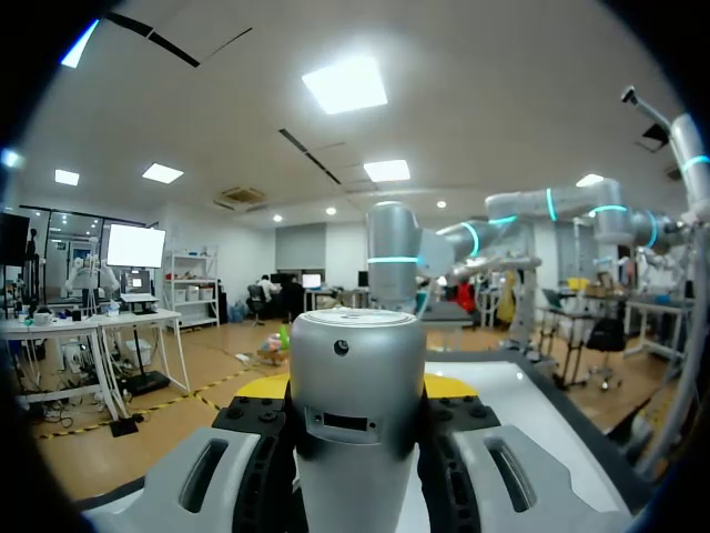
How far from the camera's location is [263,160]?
2721 mm

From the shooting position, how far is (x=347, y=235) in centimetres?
520.6

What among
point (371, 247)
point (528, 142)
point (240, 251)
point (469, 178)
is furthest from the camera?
point (240, 251)

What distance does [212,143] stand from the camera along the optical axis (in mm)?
2089

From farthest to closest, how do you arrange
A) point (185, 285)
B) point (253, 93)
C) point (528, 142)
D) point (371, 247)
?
point (185, 285)
point (528, 142)
point (253, 93)
point (371, 247)

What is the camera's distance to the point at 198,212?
405.5 cm

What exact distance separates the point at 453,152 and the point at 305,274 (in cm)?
393.8

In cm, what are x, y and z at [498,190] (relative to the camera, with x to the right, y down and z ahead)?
(246.6, -150.0, 348.4)

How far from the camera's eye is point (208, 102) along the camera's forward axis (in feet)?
4.619

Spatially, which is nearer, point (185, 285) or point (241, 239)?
point (185, 285)

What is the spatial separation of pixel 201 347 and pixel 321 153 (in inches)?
125.60

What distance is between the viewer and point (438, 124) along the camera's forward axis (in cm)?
205.5

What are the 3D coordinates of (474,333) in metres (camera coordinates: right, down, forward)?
(2.071, 1.076, 3.837)

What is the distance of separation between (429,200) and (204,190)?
4.226 metres

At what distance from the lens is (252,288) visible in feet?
16.304

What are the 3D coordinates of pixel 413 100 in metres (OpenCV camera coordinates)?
(0.492, -1.619, 1.711)

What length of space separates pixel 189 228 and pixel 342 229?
3432mm

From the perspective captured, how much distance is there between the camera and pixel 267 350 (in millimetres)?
2423

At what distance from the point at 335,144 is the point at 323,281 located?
10.769ft

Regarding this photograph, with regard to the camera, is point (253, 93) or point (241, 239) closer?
point (253, 93)

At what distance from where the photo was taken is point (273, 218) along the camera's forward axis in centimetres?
506.9

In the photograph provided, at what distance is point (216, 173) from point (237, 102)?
1.681 metres

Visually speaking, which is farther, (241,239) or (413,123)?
(241,239)
